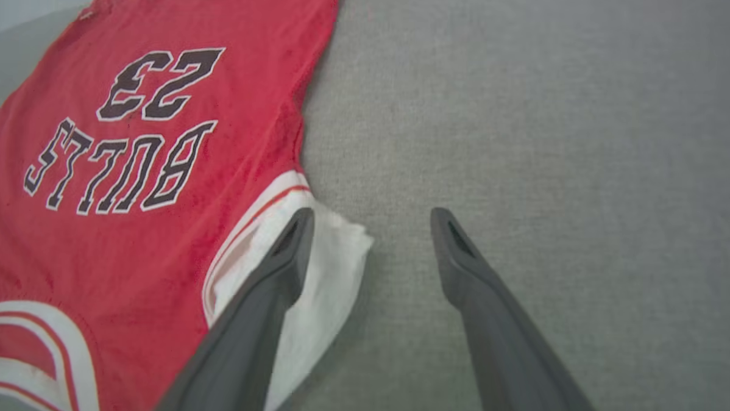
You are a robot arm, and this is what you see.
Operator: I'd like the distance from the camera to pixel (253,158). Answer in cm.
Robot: 18.8
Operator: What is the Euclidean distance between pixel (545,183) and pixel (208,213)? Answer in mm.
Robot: 196
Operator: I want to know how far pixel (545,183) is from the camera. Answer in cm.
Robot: 16.1
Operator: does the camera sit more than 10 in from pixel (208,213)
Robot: nope
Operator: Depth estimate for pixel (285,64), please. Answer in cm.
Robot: 22.7
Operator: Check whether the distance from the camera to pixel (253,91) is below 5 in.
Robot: nope
